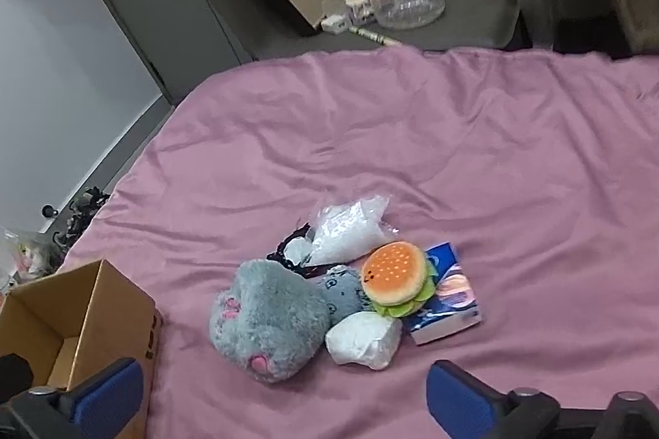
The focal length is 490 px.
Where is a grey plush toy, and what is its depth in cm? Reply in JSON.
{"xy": [270, 321], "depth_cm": 32.4}
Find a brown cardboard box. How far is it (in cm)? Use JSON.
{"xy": [64, 327], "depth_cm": 48.8}
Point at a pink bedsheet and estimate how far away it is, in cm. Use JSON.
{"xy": [621, 238], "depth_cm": 30.0}
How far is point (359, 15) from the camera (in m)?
0.735
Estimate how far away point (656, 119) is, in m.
0.348
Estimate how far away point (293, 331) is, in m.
0.324
